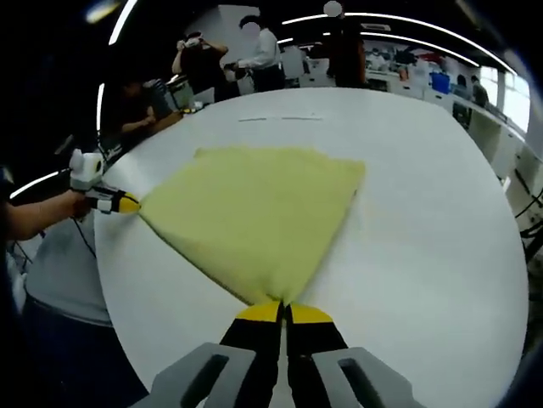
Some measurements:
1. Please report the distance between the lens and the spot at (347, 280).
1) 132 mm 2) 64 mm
1
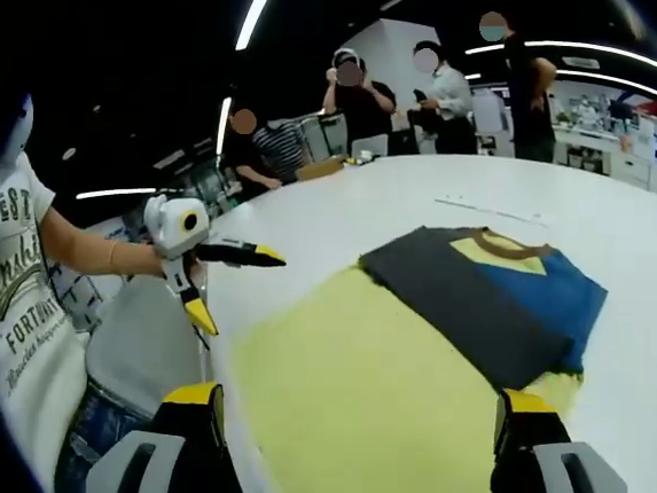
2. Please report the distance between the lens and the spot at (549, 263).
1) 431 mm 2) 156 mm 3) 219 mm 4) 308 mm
3
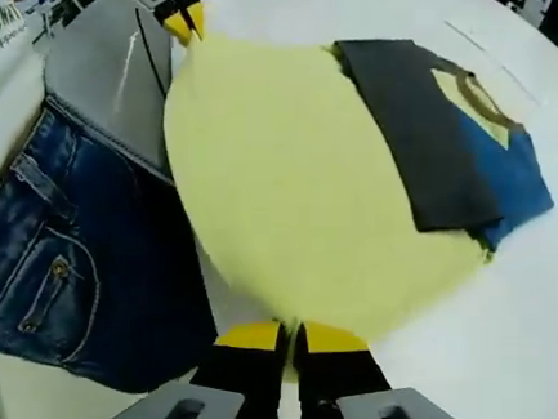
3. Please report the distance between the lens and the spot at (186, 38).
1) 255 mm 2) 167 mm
1
